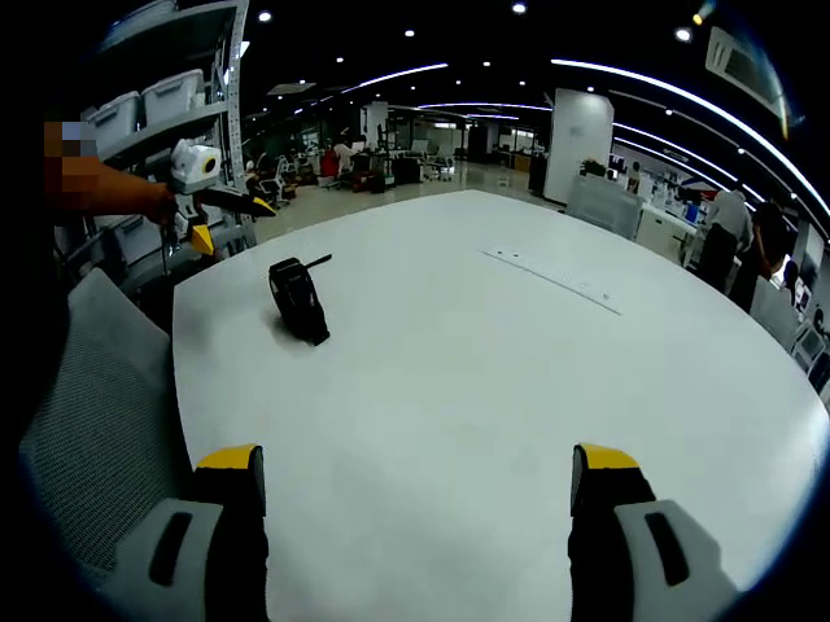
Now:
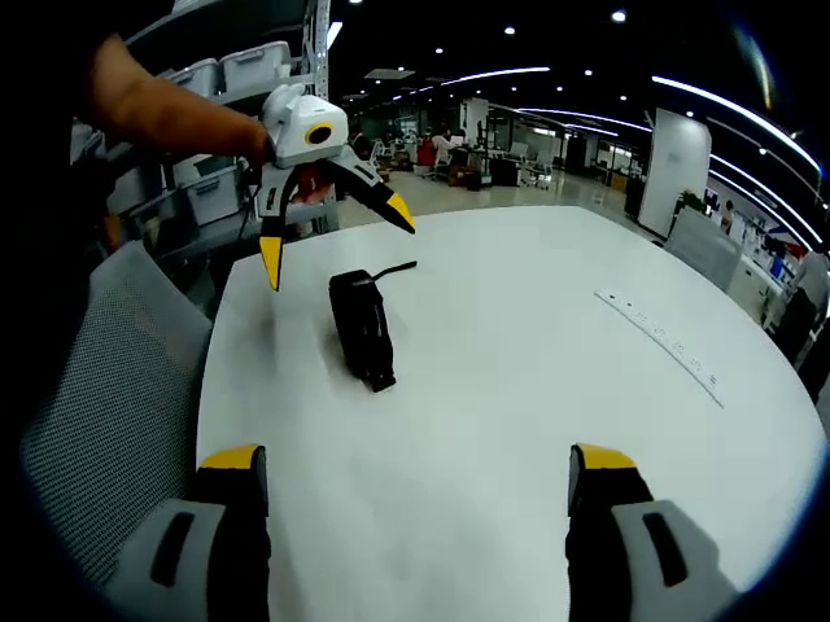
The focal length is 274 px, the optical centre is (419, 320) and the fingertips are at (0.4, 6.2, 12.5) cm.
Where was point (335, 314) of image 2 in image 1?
[275, 298]
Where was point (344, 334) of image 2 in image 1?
[286, 309]
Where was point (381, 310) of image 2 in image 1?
[313, 287]
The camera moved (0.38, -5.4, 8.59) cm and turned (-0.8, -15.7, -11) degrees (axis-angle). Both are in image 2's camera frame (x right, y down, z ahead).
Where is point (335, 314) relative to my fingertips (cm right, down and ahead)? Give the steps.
Same point in image 1: (275, 298)
Lens distortion: too large to triangulate
Depth by eye ≈ 26.5 cm
Right of the camera ≈ -8.4 cm
Down from the camera ≈ -0.6 cm
Offset = (right, down, depth) − fingertips = (-8.4, -0.6, 26.5) − (0.4, 6.2, 12.5) = (-8.8, -6.8, 14.0) cm
Between the fingers? no
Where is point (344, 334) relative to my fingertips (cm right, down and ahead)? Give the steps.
Same point in image 1: (286, 309)
Lens distortion: too large to triangulate
Depth by eye ≈ 25.7 cm
Right of the camera ≈ -7.2 cm
Down from the camera ≈ 1.4 cm
Offset = (right, down, depth) − fingertips = (-7.2, 1.4, 25.7) − (0.4, 6.2, 12.5) = (-7.6, -4.8, 13.2) cm
Between the fingers? no
